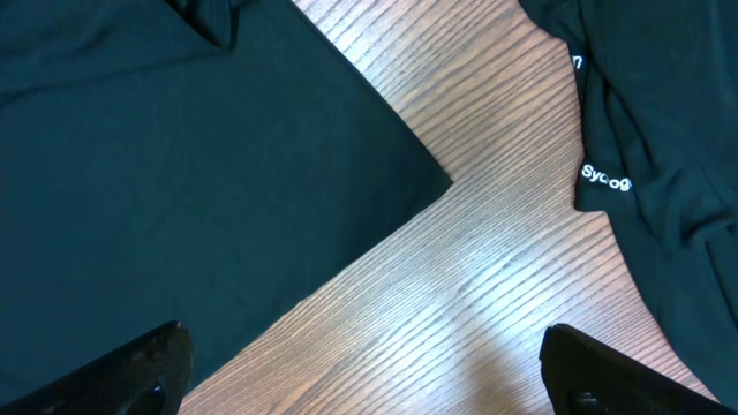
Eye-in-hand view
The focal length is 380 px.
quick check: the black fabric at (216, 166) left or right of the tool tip Left
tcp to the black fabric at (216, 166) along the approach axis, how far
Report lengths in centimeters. 23.4cm
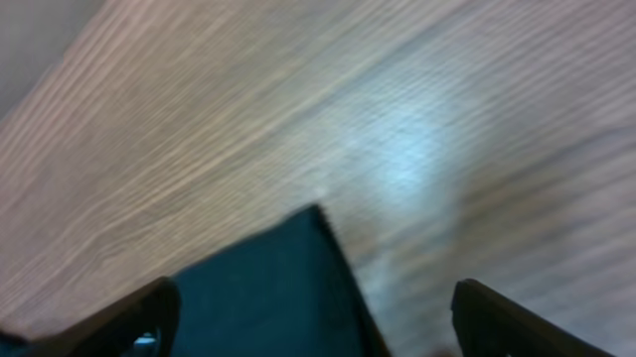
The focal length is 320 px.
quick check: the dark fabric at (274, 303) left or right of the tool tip Left
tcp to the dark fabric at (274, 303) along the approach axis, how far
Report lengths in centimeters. 7.8cm
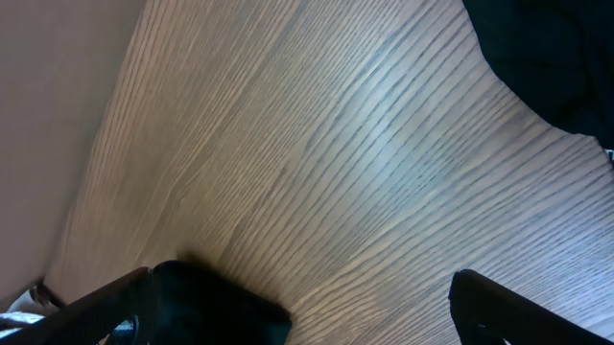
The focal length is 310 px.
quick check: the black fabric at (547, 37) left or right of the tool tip Right
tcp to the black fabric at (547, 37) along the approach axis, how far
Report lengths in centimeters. 16.6cm
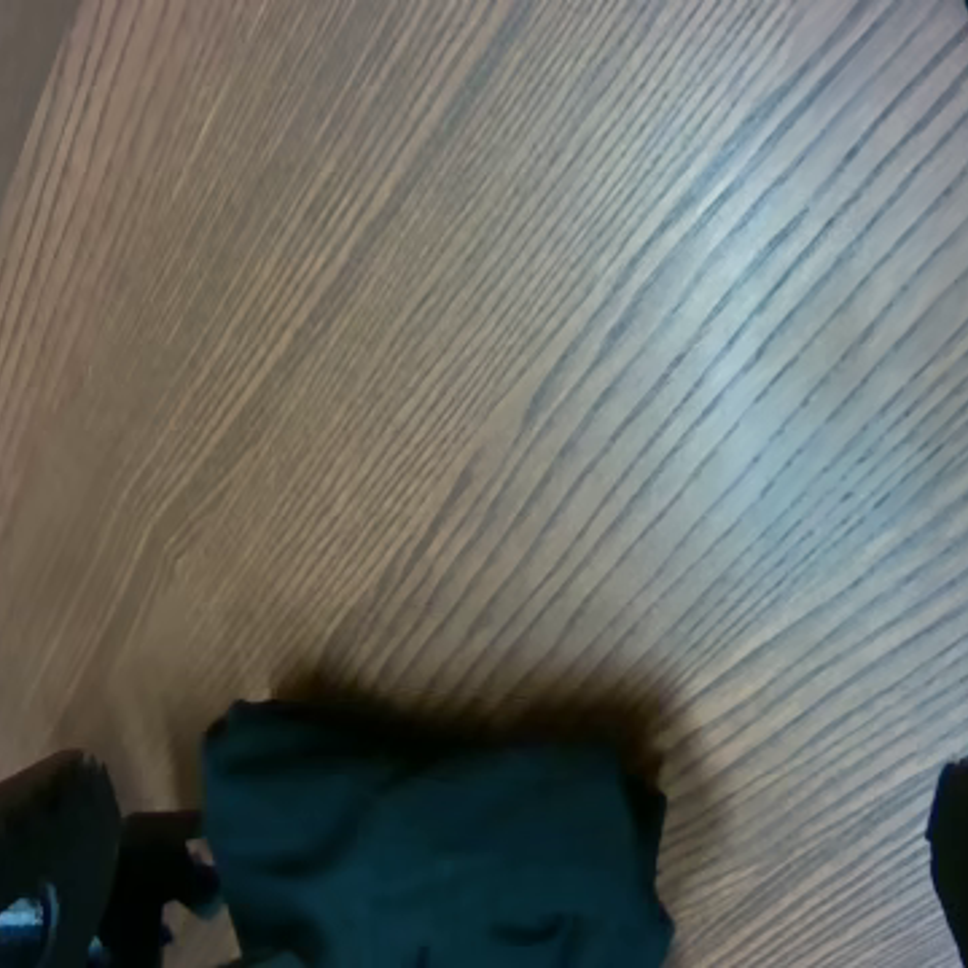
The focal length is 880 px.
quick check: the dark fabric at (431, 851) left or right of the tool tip Left
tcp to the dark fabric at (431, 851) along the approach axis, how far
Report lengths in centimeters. 16.9cm
